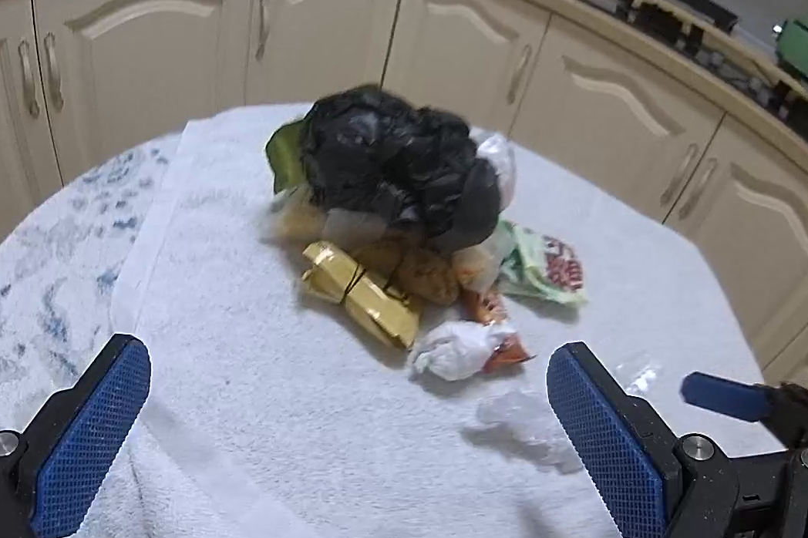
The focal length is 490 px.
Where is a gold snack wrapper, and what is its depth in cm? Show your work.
Location: (334, 277)
Edge pixels: (304, 256), (416, 334)
Size in pixels = √((416 − 304)² + (334 − 256)²) = 136 px
Actual size ≈ 8.6 cm
Depth = focal length × actual size ÷ size in pixels = 490 × 8.6 ÷ 136 = 31.0 cm
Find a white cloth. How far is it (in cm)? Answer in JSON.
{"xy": [316, 479], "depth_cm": 23.6}
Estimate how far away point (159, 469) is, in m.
0.222
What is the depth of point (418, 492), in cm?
23.7
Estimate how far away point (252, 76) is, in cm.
108.6
